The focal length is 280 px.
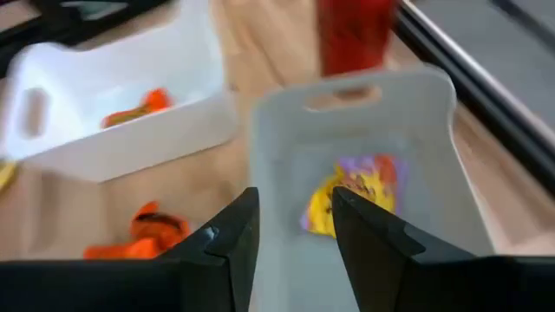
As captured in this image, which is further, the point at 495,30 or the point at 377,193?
the point at 495,30

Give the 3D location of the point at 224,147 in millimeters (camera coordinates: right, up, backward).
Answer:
(-52, 7, -288)

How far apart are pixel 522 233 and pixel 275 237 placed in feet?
0.610

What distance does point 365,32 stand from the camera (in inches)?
8.44

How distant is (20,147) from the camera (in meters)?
0.233

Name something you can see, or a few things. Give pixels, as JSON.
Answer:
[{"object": "yellow candy", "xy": [356, 189]}]

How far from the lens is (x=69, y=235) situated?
27.6 cm

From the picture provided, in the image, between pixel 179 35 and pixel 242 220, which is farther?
pixel 179 35

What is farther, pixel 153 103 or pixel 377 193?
pixel 153 103

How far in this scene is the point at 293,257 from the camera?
22.8 cm

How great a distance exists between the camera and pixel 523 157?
224mm

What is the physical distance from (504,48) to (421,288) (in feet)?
1.061

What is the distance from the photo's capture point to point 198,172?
11.06 inches

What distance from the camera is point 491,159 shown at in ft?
0.773

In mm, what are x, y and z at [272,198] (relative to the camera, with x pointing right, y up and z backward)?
(-3, -35, -230)

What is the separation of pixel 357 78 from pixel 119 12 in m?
0.369

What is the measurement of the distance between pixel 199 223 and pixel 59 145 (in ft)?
0.416

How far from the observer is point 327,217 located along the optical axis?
0.226 meters
